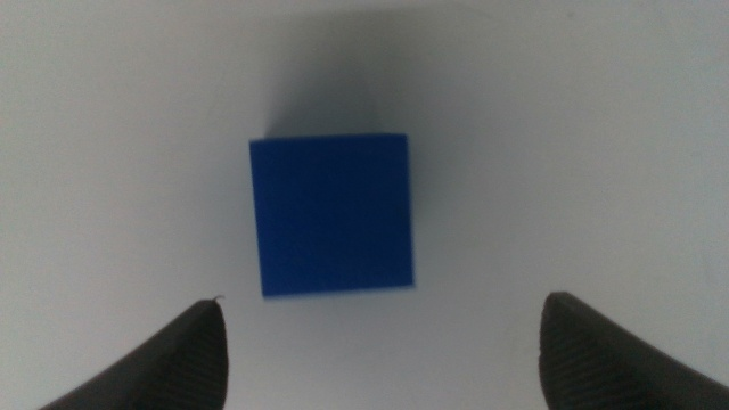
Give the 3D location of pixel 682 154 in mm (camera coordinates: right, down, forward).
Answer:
(136, -23, 225)

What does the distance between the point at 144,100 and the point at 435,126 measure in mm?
116

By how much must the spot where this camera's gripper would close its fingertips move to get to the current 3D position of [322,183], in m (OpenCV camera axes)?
(-0.018, -0.036, 0.041)

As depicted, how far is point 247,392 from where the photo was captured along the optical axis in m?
0.223

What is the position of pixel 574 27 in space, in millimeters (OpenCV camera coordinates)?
(84, -74, 214)

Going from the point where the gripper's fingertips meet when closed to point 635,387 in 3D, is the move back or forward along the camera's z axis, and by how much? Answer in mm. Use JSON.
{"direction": "back", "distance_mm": 38}

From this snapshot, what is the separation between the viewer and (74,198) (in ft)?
0.667

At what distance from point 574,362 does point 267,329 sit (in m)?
0.147

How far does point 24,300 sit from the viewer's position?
0.678 feet

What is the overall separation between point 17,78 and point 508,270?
21.1 cm

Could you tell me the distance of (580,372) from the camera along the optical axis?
0.099m

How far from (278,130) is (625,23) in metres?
0.151

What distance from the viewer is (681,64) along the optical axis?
220 millimetres

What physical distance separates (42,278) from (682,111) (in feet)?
0.900

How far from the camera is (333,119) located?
8.23 inches

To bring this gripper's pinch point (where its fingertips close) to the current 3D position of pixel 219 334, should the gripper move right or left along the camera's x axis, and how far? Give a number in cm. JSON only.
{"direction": "left", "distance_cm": 3.7}

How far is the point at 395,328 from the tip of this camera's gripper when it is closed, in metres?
0.109

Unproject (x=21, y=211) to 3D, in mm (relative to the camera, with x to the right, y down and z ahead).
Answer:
(-136, 1, 202)

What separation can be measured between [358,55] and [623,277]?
0.498 feet

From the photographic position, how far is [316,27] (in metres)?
0.204

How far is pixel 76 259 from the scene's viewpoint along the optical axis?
0.678 ft

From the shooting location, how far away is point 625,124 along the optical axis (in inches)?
8.72
